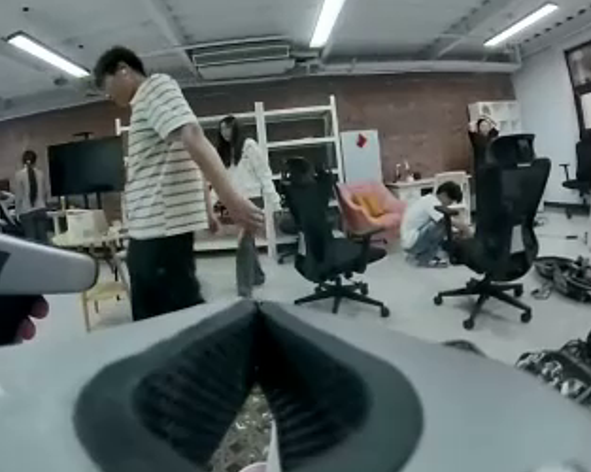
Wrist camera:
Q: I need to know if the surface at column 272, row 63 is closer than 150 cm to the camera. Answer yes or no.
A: no
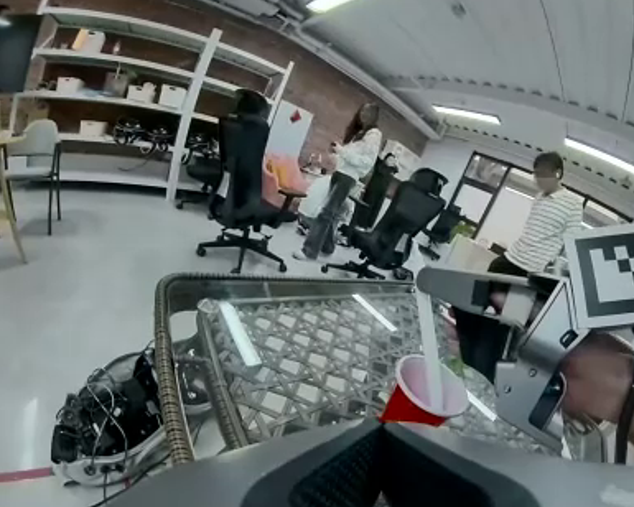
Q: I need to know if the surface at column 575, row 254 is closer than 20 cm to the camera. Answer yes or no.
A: yes
